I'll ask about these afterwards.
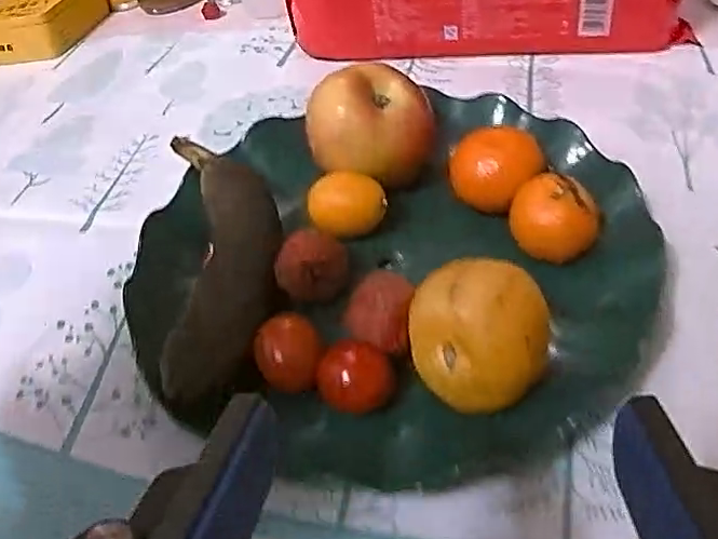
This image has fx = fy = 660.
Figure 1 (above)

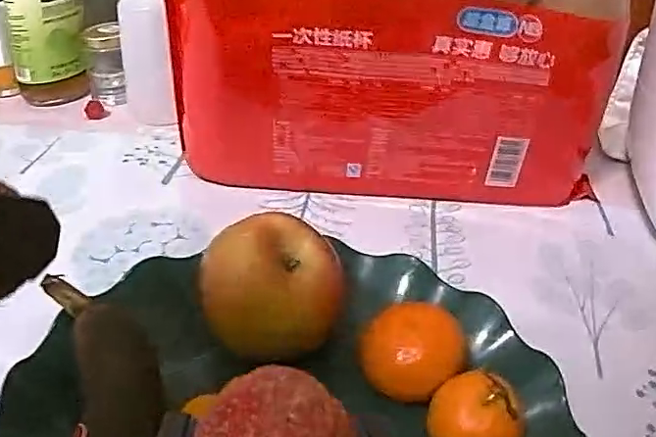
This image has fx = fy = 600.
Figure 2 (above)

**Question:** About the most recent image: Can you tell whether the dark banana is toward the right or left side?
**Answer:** left

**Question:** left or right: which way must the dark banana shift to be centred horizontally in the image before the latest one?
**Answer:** right

